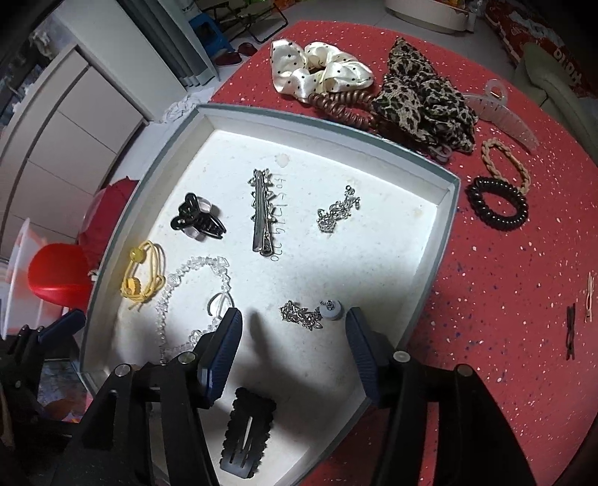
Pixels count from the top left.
Question: What's the range from the camera to the spot at pixel (200, 83)? Give it in mm.
Answer: 1041mm.

Question: How far is the spot at pixel (469, 370) from me, looking through this camera? Give it in mm.
Answer: 59mm.

Question: What's the depth to the spot at pixel (155, 241)? Give it in mm.
Answer: 172mm.

Question: The spot at pixel (283, 361) or the spot at pixel (150, 199), which one's closer?
Answer: The spot at pixel (283, 361).

